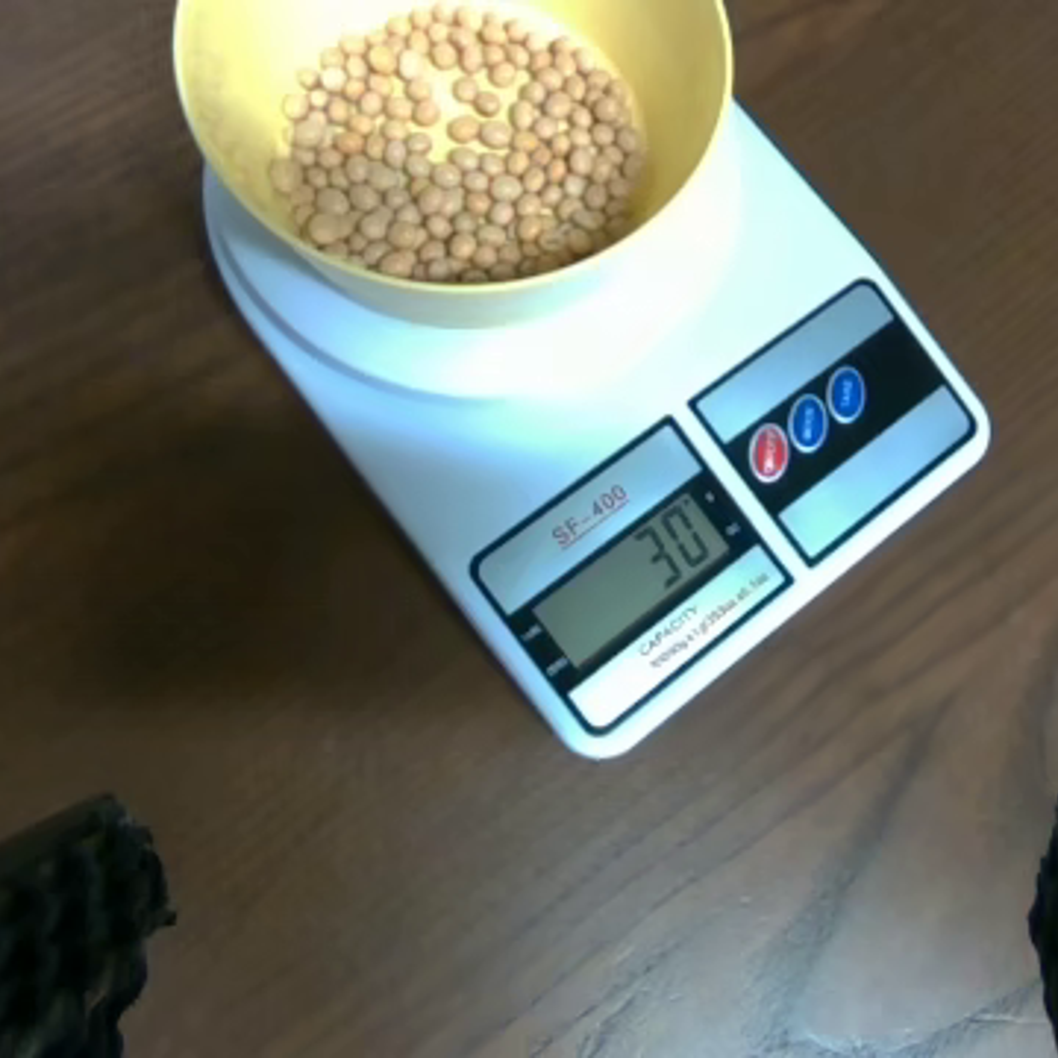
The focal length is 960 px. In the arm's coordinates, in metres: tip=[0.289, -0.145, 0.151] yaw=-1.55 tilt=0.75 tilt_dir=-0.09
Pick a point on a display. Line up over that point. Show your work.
Display: pixel (639, 551)
Going straight down, the gripper lands at: (542, 833)
Gap right in the picture ≈ 0.022 m
Gap up in the picture ≈ 0.070 m
Picture right, in the arm's axes = (cos(yaw), sin(yaw)) = (cos(-1.55), sin(-1.55)) = (0.021, -1.000)
Picture up, in the arm's axes = (-sin(yaw), cos(yaw)) = (1.000, 0.021)
Move = gap right × picture right + gap up × picture up = 0.022 × (0.021, -1.000) + 0.070 × (1.000, 0.021) = (0.070, -0.021) m
Goal = tip + move = (0.289, -0.145) + (0.070, -0.021) = (0.359, -0.166) m
Distance to move = √(0.070² + (-0.021)²) = 0.073 m
Already lined up (within 0.02 m)? 0.073 ≥ 0.02, so no
